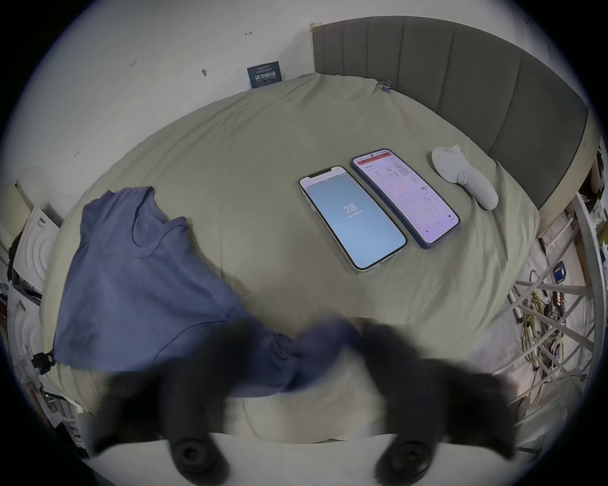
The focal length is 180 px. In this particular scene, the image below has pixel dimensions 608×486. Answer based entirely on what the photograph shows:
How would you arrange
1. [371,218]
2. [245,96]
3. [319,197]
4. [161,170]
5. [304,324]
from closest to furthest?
[304,324] → [371,218] → [319,197] → [161,170] → [245,96]

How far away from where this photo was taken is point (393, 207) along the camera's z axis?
0.641ft

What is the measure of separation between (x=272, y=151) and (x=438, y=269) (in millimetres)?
293

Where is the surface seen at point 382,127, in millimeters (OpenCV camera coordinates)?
(152, -224, 282)

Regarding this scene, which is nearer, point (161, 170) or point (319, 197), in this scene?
point (319, 197)

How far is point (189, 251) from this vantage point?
178 mm

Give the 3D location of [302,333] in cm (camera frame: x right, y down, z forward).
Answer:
(-0.1, 7.8, 14.4)

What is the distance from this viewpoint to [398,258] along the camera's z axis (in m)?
0.17

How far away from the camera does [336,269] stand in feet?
0.56

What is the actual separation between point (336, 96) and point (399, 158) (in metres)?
0.30

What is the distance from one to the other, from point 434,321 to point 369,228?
11.9 cm

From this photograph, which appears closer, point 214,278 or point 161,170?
point 214,278

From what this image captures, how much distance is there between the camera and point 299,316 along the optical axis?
0.498 feet

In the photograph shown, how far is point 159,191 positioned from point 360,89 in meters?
0.58

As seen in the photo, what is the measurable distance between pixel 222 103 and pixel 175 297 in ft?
2.51

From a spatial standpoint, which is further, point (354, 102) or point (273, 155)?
point (354, 102)

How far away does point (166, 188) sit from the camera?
10.55 inches

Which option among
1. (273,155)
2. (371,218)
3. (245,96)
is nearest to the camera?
(371,218)

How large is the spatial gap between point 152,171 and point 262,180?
33.5 cm

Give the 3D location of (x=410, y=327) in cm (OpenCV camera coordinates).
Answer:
(9.7, 7.8, 13.4)

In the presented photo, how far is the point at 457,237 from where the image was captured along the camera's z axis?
0.17m

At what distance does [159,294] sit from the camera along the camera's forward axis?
6.18 inches

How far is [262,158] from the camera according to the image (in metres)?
0.27
